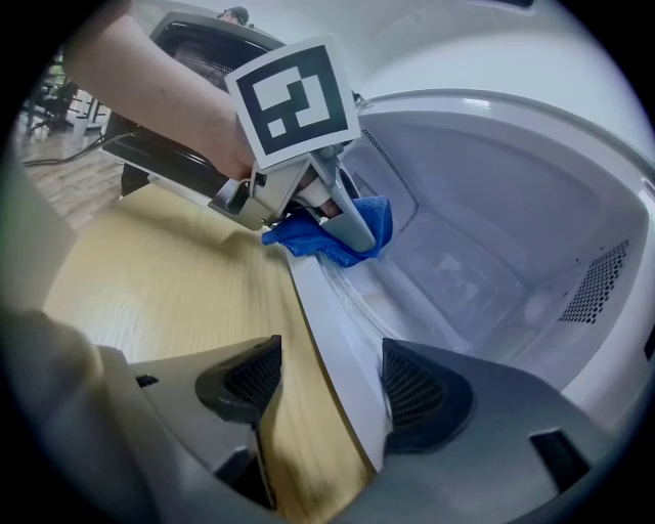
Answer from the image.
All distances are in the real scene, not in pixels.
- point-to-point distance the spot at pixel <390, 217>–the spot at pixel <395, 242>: 22.8 cm
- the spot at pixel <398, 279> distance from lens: 31.2 cm
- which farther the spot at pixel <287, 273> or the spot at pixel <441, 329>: the spot at pixel <441, 329>
